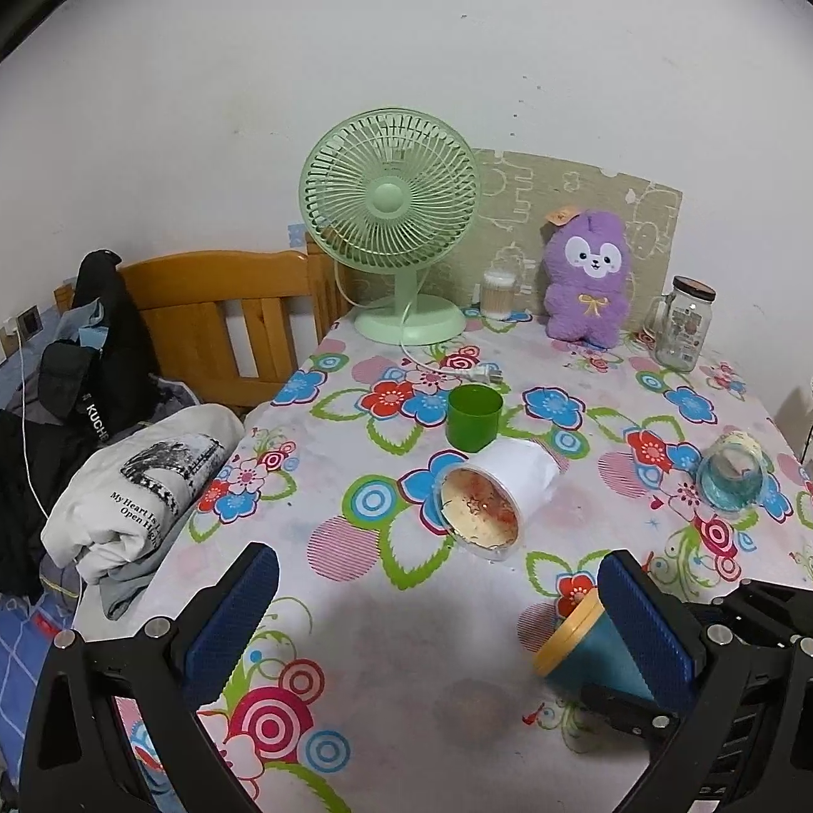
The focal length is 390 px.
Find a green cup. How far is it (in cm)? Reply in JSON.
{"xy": [475, 404], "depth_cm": 37.8}
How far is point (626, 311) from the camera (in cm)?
53.7
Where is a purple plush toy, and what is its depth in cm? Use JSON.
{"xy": [586, 258], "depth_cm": 50.5}
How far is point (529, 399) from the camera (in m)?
0.44
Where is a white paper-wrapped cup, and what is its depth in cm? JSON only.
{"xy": [486, 501], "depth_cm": 31.2}
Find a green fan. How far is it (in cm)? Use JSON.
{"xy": [392, 184], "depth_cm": 35.8}
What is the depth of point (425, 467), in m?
0.35
